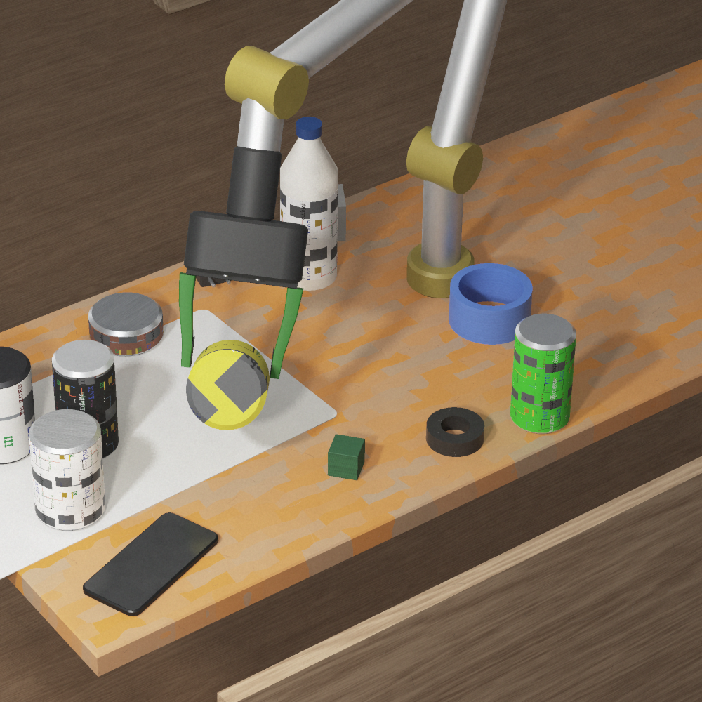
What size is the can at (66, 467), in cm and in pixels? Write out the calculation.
Actual size ≈ 12.7 cm
Endpoints: (63, 409), (71, 530)
Size in the image = sqrt((71 - 63)^2 + (530 - 409)^2) = 121 px
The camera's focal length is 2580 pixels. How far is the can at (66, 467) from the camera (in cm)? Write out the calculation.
Distance = focal length * actual size / size in the image = 2580 * 12.7 / 121 = 270.8 cm
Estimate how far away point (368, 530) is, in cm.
270.5
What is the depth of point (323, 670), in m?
2.348
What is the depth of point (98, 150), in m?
4.893
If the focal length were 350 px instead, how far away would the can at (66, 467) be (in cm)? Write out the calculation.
Distance = focal length * actual size / size in the image = 350 * 12.7 / 121 = 36.7 cm
